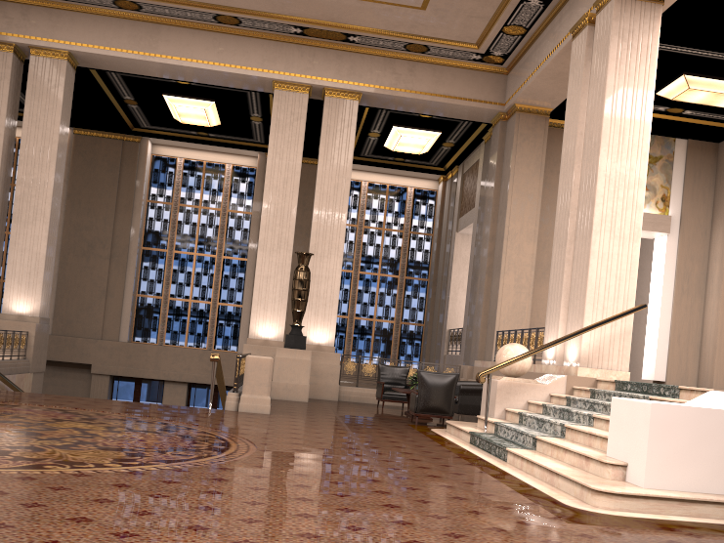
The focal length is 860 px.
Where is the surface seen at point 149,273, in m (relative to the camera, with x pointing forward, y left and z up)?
(24.67, 6.00, -0.09)

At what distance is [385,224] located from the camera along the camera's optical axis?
2541 centimetres

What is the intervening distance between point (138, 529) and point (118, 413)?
629cm

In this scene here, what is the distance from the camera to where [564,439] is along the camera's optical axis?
28.3 ft

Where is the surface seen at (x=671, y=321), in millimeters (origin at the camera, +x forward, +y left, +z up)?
(18314, -6700, -1081)

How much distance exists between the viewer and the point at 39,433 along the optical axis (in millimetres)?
7668

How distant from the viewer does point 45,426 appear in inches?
324

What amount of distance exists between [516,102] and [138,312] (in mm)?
12585

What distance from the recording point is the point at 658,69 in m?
15.3

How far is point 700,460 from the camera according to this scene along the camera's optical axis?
6503 millimetres

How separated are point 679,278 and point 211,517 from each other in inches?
623

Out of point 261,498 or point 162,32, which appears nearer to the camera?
point 261,498

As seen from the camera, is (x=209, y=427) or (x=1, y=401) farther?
(x=1, y=401)

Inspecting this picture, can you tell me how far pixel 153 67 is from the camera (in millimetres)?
18038

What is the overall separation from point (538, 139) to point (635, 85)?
5.78 meters

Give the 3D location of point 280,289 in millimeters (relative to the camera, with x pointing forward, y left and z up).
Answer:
(17622, 1645, -376)

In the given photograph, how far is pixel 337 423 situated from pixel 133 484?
6.43 metres

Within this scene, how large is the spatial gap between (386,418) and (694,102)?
8440mm

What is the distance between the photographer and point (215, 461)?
6883 mm

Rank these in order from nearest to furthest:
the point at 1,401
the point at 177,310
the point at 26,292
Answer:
1. the point at 1,401
2. the point at 26,292
3. the point at 177,310

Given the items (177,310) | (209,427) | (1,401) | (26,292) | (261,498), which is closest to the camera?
(261,498)

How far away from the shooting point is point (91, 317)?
23.8 m
